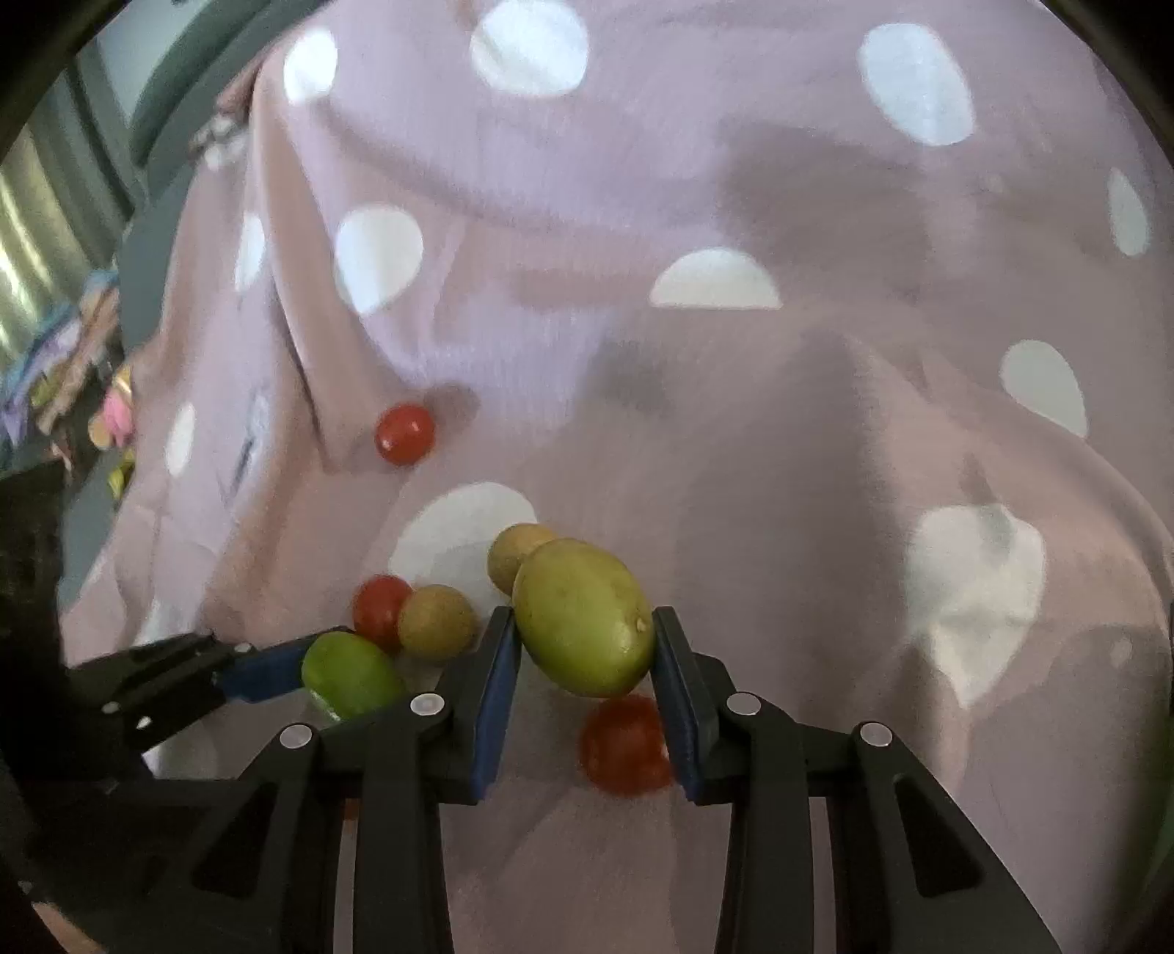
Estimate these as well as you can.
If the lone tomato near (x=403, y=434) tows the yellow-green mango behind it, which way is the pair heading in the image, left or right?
left
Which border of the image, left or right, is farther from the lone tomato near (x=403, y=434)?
right
